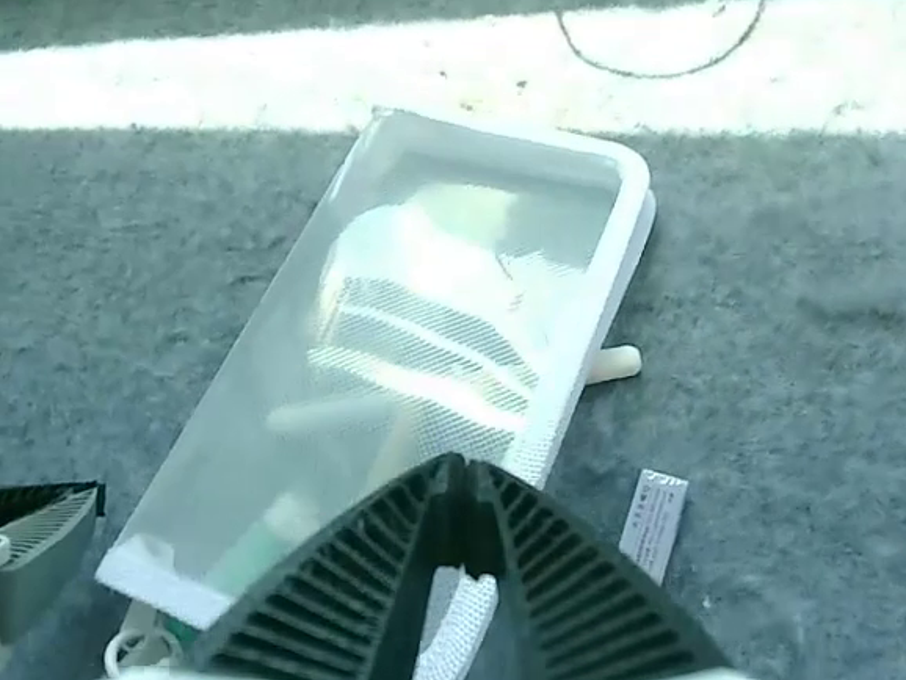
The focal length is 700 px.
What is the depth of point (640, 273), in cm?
27.0
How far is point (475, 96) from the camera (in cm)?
31.9
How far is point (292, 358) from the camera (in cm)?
28.0
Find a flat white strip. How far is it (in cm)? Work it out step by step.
Location: (654, 527)
Opposite edges: (627, 519), (675, 532)
Apparent span = sqrt((675 - 627)^2 + (532 - 519)^2) = 50 px
True span: about 1.5 cm
Distance from the camera = focal length * true span / apparent span = 700 * 1.5 / 50 = 21.0 cm
